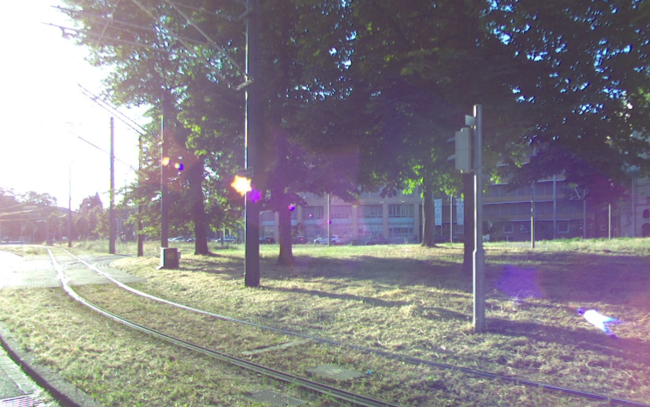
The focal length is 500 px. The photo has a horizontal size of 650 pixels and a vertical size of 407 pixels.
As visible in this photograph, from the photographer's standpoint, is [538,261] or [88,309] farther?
[538,261]

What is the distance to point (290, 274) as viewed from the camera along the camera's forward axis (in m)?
16.0

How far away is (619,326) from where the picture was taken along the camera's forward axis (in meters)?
6.35

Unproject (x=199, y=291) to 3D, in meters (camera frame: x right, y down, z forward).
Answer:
(-3.28, 2.27, 13.45)

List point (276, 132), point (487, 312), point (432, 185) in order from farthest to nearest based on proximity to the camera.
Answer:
point (432, 185), point (276, 132), point (487, 312)

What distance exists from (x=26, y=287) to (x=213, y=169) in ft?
38.4

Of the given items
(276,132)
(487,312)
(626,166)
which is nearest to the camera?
(487,312)

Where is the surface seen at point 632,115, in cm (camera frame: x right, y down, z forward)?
(571, -159, 897)

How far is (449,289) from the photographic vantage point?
1008 cm

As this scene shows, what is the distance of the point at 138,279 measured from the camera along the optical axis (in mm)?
18937

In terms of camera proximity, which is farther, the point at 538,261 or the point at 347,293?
the point at 538,261

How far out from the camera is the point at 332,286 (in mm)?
11813

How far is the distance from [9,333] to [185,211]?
55.0 feet

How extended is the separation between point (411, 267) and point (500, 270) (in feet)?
9.83

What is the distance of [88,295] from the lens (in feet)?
46.2

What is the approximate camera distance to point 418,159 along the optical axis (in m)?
14.2

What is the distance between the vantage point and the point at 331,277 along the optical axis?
544 inches

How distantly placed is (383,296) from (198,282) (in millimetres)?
7389

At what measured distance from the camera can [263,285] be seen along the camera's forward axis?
13.5 m

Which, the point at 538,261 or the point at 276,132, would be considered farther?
the point at 276,132

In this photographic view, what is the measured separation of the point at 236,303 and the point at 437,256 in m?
11.1

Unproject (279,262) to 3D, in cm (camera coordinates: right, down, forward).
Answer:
(-192, 249, 2199)

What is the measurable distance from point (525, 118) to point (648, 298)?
3.67 m
